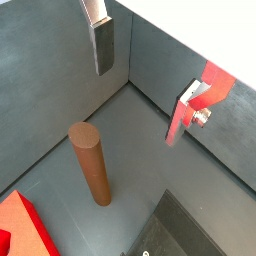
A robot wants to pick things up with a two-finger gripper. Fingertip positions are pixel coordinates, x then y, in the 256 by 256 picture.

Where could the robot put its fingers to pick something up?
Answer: [[79, 172], [101, 140]]

